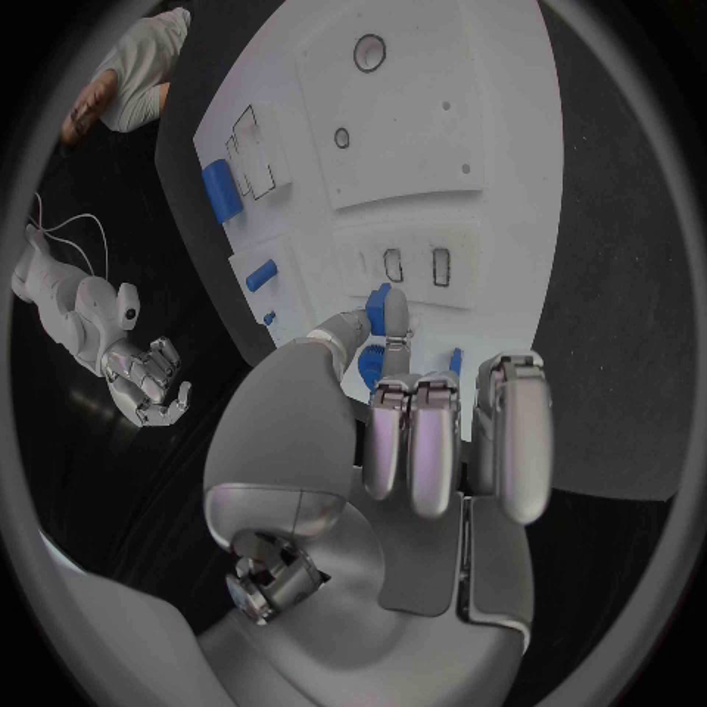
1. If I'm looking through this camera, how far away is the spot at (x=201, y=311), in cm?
50.3 cm
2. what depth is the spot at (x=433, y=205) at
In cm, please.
11.1 cm
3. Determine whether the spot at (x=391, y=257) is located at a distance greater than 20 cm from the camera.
Nope
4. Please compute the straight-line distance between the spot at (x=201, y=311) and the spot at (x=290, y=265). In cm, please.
50.6 cm
